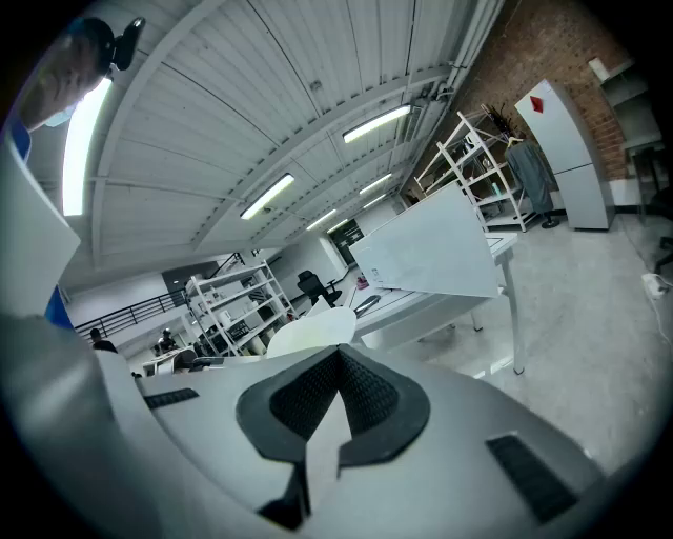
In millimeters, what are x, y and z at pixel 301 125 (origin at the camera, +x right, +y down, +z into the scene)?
(-547, -2027, 1776)

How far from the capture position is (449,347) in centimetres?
103.1

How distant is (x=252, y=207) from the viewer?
8.089ft

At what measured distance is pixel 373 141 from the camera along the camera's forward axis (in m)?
3.033

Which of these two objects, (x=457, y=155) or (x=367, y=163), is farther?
(x=367, y=163)

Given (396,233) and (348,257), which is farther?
(348,257)

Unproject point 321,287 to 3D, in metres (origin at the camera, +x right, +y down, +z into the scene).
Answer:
(-0.393, 0.404, 3.333)

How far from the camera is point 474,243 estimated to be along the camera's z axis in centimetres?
24.9

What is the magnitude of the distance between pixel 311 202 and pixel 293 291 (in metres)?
3.092

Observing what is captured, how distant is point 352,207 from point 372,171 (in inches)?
51.19

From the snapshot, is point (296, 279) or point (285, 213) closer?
point (285, 213)

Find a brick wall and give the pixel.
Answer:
[525,42]

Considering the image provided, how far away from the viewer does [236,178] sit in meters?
2.031

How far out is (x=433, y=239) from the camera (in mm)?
333

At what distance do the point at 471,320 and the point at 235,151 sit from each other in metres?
3.234

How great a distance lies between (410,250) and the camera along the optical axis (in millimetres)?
421

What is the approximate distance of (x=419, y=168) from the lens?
4.305 meters

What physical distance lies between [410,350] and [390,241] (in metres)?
1.239
